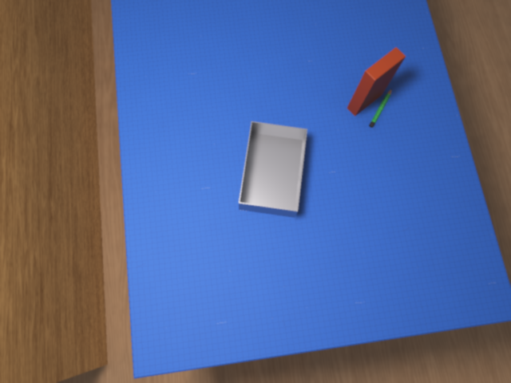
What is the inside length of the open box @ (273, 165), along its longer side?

14.9 cm

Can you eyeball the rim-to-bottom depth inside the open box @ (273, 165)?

4.7 cm

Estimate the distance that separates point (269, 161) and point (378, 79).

23.6 cm

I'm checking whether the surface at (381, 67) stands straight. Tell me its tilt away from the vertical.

90°

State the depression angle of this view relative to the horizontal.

74°

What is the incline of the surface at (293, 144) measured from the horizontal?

0°

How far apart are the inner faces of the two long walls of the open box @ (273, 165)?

9.7 cm

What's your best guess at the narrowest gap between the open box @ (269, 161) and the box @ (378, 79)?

10.8 cm

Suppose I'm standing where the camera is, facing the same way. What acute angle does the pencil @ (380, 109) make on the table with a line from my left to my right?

60°

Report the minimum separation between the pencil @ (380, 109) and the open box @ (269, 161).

12.8 cm

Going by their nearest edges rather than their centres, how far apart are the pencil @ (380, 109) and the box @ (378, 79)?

0.7 cm

